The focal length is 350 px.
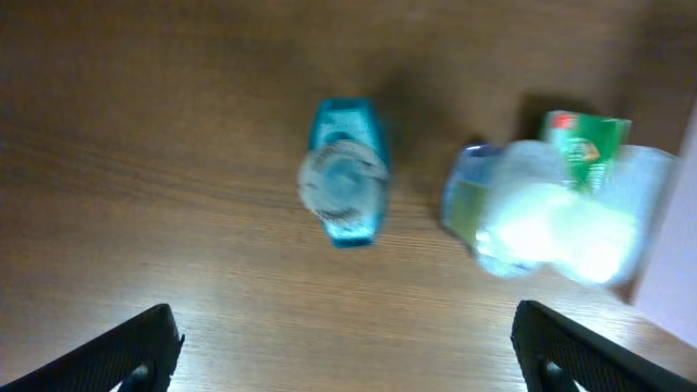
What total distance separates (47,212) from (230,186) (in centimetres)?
17.2

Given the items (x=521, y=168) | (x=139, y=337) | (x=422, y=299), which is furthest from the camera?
(x=422, y=299)

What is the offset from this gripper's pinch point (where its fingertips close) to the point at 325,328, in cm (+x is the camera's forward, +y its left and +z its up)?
(22.7, 2.2, -8.7)

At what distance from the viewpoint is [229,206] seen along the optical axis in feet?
1.01

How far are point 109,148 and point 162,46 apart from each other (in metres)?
0.10

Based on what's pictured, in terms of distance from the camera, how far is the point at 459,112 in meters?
0.29

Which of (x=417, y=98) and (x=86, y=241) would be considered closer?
(x=417, y=98)

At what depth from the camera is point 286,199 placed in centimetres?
30.7

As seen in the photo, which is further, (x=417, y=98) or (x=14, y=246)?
(x=14, y=246)

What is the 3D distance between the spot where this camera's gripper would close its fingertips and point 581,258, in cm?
13.9

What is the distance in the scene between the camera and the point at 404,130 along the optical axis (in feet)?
0.97

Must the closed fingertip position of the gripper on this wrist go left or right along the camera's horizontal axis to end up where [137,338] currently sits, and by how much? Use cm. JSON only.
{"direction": "left", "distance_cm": 4.6}

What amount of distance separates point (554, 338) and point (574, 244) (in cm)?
11.4

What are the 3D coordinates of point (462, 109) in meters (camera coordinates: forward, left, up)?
(0.291, -0.092, 0.072)

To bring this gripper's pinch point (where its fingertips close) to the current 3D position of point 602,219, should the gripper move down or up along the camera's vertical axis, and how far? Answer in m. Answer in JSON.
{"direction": "up", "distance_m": 0.023}

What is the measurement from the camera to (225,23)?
28.8 cm

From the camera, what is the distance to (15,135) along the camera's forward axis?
12.10 inches

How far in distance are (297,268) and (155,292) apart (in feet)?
0.44

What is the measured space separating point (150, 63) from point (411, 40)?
218 mm

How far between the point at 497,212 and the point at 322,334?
0.21 meters

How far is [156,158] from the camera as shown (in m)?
0.31

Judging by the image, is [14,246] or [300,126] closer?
[300,126]

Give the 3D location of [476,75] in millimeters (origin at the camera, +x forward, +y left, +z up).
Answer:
(286, -103, 98)

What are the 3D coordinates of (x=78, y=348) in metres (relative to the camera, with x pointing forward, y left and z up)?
(0.068, 0.053, -0.030)

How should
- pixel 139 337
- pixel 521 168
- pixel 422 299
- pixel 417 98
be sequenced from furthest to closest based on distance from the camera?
pixel 422 299
pixel 417 98
pixel 521 168
pixel 139 337

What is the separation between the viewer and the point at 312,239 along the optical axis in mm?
311

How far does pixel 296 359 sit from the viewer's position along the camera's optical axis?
0.33 m
